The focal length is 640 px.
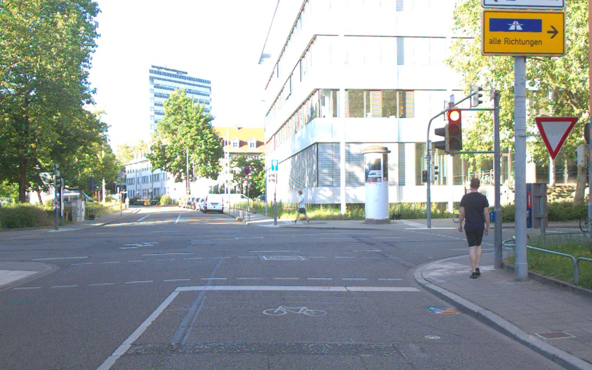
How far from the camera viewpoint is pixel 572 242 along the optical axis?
14.7m

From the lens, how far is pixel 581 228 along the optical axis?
1508cm

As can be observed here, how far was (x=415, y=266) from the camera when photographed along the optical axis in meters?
15.0

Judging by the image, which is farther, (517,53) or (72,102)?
(72,102)

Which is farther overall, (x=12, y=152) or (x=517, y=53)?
(x=12, y=152)

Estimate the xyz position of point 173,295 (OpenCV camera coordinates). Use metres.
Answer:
(-2.00, 1.72, 10.46)

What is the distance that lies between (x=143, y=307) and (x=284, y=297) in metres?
2.22

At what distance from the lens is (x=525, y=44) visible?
11.2 meters

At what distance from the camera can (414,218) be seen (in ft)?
131

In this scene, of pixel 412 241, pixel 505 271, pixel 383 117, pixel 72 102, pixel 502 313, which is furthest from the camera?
pixel 383 117

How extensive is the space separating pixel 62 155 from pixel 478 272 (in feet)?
132

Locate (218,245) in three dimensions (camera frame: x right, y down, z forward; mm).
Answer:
(-2522, 1869, 20857)

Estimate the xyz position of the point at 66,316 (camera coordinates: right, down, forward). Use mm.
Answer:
(-3243, 1775, 9111)

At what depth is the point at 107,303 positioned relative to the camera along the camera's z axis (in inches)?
398

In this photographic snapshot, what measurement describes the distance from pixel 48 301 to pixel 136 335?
151 inches

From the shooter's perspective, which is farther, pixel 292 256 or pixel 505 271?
pixel 292 256

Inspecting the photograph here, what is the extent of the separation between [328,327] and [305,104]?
46.5m

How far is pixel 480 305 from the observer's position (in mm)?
9351

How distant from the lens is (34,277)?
14054 millimetres

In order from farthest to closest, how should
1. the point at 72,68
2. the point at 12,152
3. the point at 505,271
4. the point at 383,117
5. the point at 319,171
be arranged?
the point at 383,117
the point at 319,171
the point at 12,152
the point at 72,68
the point at 505,271

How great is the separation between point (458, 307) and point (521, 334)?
214cm

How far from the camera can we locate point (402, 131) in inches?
1883

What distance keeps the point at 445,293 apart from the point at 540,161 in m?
32.9
